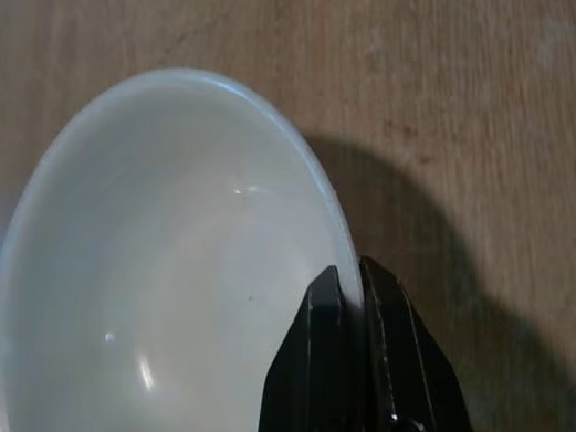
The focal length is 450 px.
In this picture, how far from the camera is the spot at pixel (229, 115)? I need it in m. It's 0.115 m away.
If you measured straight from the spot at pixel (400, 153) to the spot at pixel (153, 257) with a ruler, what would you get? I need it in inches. Somewhere around 3.7 in.
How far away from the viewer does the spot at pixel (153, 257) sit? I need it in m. The camera is 0.165 m from the spot at pixel (153, 257).
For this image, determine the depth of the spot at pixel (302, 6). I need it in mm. About 174 mm from the camera.
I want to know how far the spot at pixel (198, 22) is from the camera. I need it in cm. Roughly 20.6 cm.
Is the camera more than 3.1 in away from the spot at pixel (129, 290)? yes
